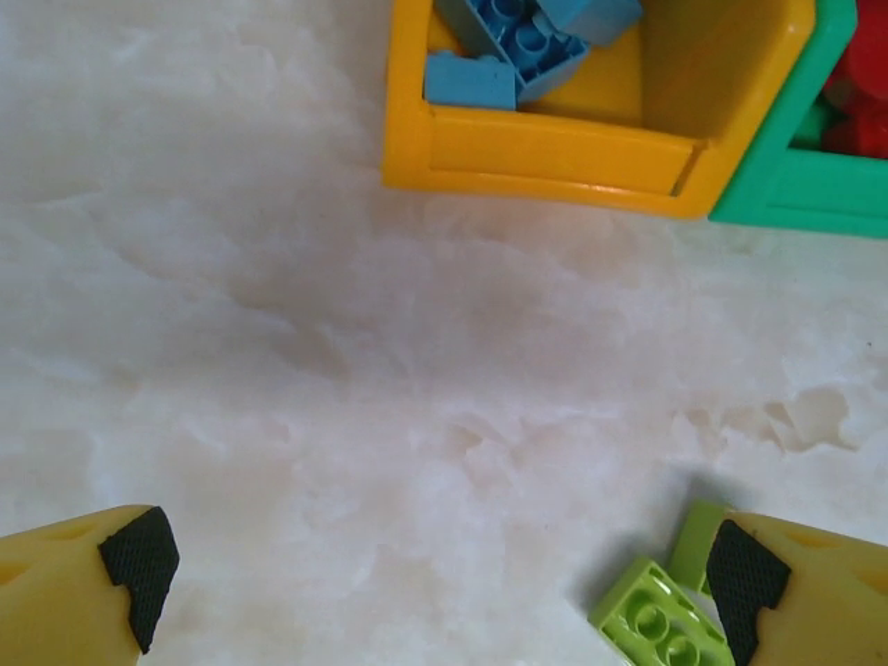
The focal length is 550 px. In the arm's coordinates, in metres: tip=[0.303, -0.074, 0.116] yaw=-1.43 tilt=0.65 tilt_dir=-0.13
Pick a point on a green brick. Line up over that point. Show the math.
Green brick: at (645, 616)
Spot straight below the gripper: (379, 482)
Error right in the picture ~ 0.096 m
Error up in the picture ~ -0.047 m
Picture right, in the arm's axes = (cos(yaw), sin(yaw)) = (cos(-1.43), sin(-1.43)) = (0.140, -0.990)
Picture up, in the arm's axes = (-sin(yaw), cos(yaw)) = (0.990, 0.140)
Move = error right * picture right + error up * picture up = 0.096 * (0.140, -0.990) + (-0.047) * (0.990, 0.140) = (-0.033, -0.102) m
New position = tip + move = (0.303, -0.074) + (-0.033, -0.102) = (0.270, -0.176) m
Distance to move = sqrt((-0.033)**2 + (-0.102)**2) = 0.107 m
Lined up before moving (within 0.02 m)? 0.107 >= 0.02, so no
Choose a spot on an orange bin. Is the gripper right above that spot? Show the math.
Orange bin: at (593, 156)
Spot straight below the gripper: (379, 482)
Error right in the picture ~ 0.064 m
Error up in the picture ~ 0.110 m
Picture right, in the arm's axes = (cos(yaw), sin(yaw)) = (cos(-1.43), sin(-1.43)) = (0.140, -0.990)
Picture up, in the arm's axes = (-sin(yaw), cos(yaw)) = (0.990, 0.140)
Move = error right * picture right + error up * picture up = 0.064 * (0.140, -0.990) + 0.110 * (0.990, 0.140) = (0.118, -0.048) m
New position = tip + move = (0.303, -0.074) + (0.118, -0.048) = (0.421, -0.122) m
Distance to move = sqrt(0.118**2 + (-0.048)**2) = 0.127 m
Lined up (within 0.02 m)? 0.127 >= 0.02, so no
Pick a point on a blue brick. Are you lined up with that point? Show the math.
Blue brick: at (458, 82)
Spot straight below the gripper: (379, 482)
Error right in the picture ~ 0.019 m
Error up in the picture ~ 0.135 m
Picture right, in the arm's axes = (cos(yaw), sin(yaw)) = (cos(-1.43), sin(-1.43)) = (0.140, -0.990)
Picture up, in the arm's axes = (-sin(yaw), cos(yaw)) = (0.990, 0.140)
Move = error right * picture right + error up * picture up = 0.019 * (0.140, -0.990) + 0.135 * (0.990, 0.140) = (0.136, 0.000) m
New position = tip + move = (0.303, -0.074) + (0.136, 0.000) = (0.439, -0.074) m
Distance to move = sqrt(0.136**2 + 0.000**2) = 0.136 m
Lined up (within 0.02 m)? 0.136 >= 0.02, so no
